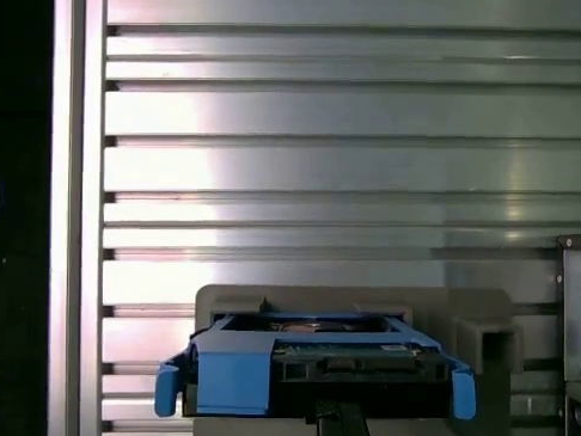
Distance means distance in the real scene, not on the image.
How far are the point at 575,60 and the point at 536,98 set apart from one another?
42mm

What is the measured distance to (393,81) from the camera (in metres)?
0.34

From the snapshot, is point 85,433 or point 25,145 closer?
point 85,433

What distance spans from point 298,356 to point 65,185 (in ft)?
0.78

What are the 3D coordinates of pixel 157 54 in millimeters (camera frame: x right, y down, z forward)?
(-95, -117, 345)

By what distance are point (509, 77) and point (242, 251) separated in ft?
0.76

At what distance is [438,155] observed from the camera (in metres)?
0.34

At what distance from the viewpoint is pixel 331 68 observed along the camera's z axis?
0.34 metres

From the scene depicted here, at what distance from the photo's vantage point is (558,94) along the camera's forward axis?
33.6 centimetres

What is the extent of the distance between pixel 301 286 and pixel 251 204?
2.64 inches

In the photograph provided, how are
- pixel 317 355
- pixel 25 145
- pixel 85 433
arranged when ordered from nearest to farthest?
pixel 317 355
pixel 85 433
pixel 25 145

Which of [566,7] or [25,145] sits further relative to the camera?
[25,145]

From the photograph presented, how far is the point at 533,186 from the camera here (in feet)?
1.09

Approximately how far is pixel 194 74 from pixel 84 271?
0.521 ft

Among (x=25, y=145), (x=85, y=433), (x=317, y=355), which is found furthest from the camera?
(x=25, y=145)

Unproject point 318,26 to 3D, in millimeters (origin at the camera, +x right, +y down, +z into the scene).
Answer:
(20, -137, 343)

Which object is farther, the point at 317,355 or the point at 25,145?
the point at 25,145

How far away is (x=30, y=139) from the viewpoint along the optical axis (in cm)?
117.4

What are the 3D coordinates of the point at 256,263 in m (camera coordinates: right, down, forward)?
(-0.024, 0.032, 0.332)

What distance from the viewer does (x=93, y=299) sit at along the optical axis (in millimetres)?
332

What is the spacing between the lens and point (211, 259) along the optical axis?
0.33m

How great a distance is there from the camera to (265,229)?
0.33m

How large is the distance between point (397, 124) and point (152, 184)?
17.9 cm
